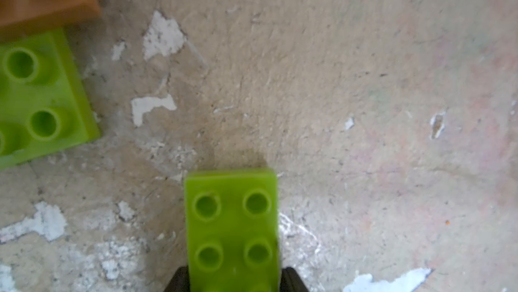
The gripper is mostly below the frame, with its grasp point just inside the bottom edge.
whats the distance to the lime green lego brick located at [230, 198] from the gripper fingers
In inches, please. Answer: That's about 1.4in.
